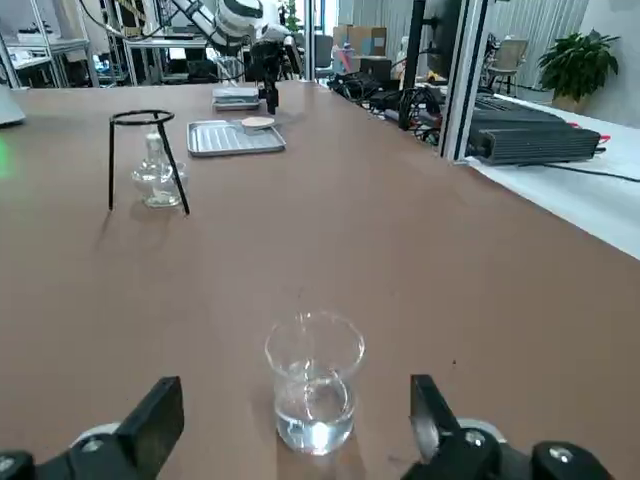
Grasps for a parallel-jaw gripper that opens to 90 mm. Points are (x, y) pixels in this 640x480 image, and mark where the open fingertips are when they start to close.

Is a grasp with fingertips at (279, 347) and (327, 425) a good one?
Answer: No

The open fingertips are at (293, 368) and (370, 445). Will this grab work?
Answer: Yes

